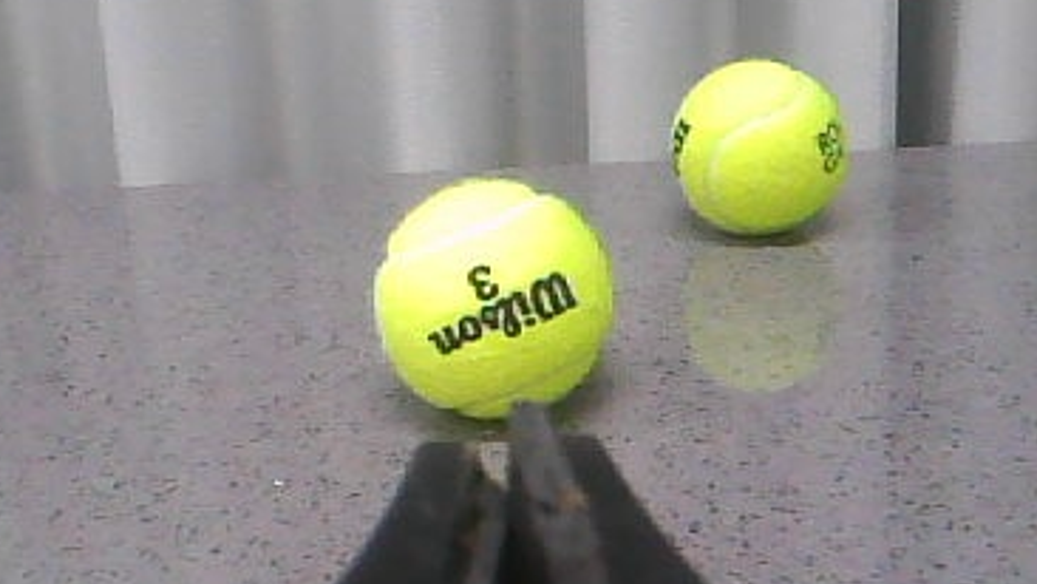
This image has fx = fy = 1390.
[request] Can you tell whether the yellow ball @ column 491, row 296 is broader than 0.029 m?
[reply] yes
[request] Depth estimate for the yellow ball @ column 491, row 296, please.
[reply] 37.1 cm.
